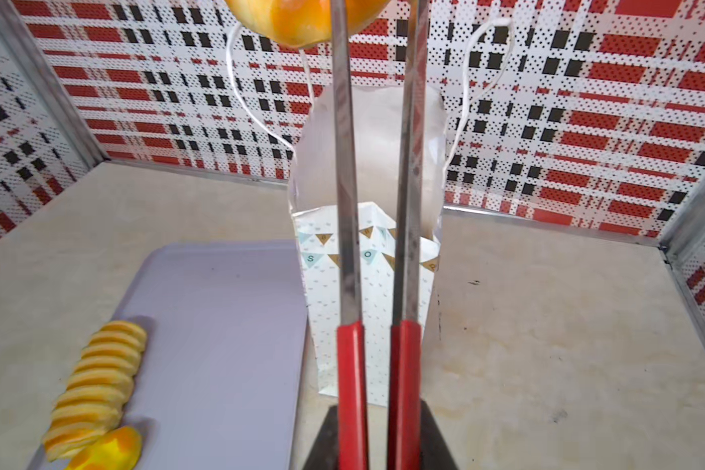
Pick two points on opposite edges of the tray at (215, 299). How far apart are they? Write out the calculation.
Real size ≈ 19.7 cm
Edge pixels: (135, 386), (295, 406)
Apparent size = √((295 - 135)² + (406 - 386)²) = 161 px
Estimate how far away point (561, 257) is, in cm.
54.8
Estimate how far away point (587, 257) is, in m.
0.548
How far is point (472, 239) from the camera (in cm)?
57.7
